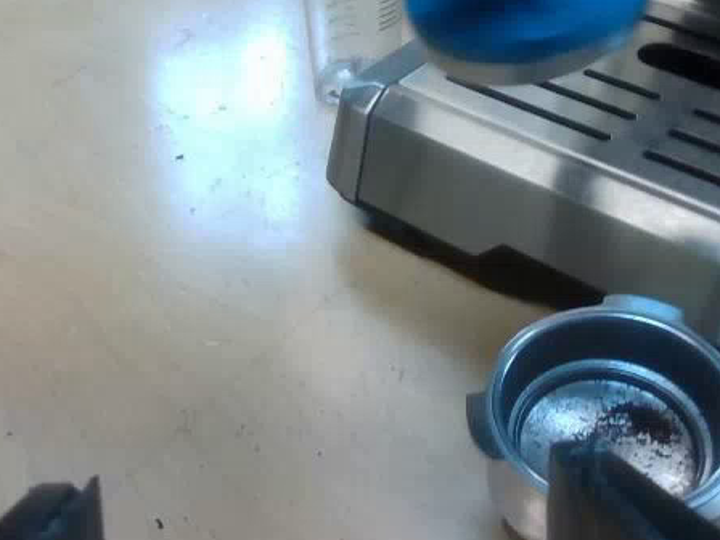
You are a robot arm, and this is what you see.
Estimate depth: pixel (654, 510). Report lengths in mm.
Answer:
97
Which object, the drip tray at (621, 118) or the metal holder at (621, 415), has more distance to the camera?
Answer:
drip tray
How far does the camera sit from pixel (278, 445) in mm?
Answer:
308
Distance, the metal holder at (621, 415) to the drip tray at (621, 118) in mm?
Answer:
125
